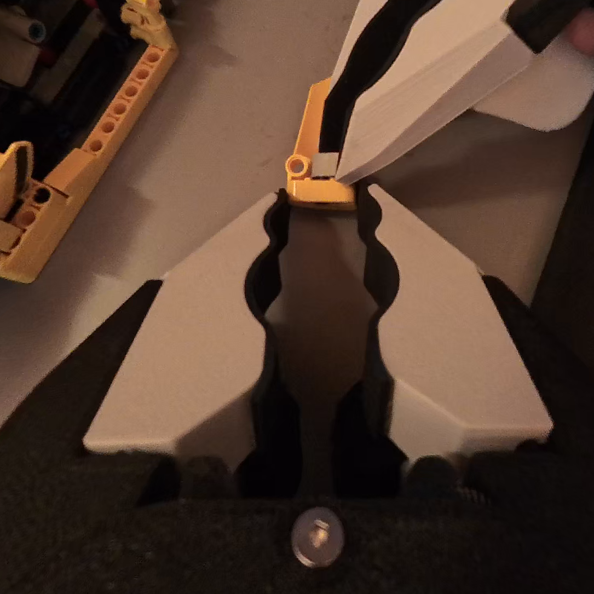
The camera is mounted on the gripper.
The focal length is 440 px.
Q1. Which is nearer to the camera, would you say: pixel x=180, y=506 or pixel x=570, y=97?
A1. Pixel x=180, y=506.

Q2. what depth is the connector seen at x=323, y=193 at
I need it in cm.
A2. 13.8 centimetres.

Q3. Estimate the distance between the camera and pixel x=73, y=357. I need it in cm.
A3. 8.2 centimetres.

